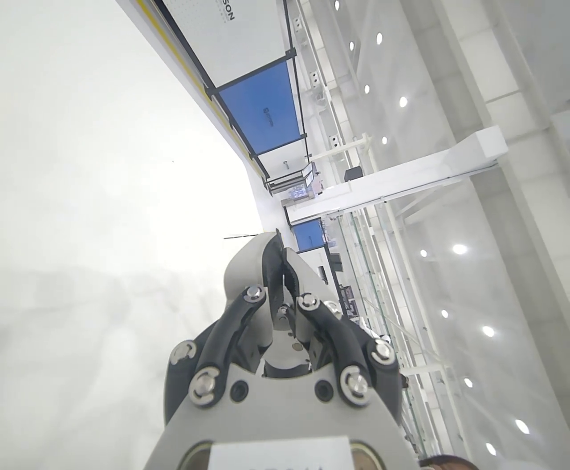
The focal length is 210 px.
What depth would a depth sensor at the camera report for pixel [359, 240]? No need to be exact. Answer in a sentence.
The range from the camera to pixel [359, 240] is 5.3 metres.

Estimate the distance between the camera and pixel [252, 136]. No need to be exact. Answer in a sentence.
The distance from the camera to pixel [252, 136] comes out to 2.9 metres.

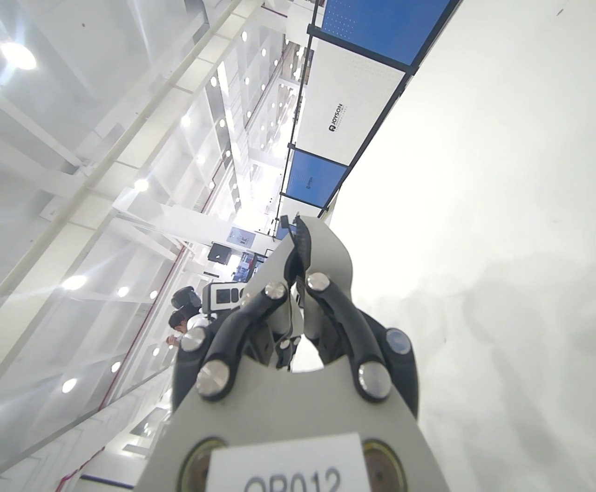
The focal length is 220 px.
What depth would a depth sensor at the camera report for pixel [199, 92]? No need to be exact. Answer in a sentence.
The range from the camera to pixel [199, 92] is 6.3 metres.

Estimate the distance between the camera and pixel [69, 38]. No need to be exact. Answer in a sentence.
The distance from the camera to pixel [69, 38] comes out to 4.2 metres.

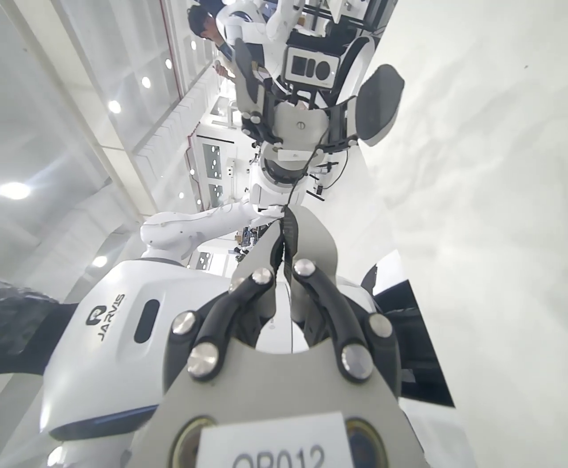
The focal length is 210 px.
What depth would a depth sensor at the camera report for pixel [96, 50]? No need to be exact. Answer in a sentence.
The range from the camera to pixel [96, 50] is 3.1 metres.

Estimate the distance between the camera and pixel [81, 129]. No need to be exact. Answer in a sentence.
The distance from the camera to pixel [81, 129] comes out to 3.2 metres.

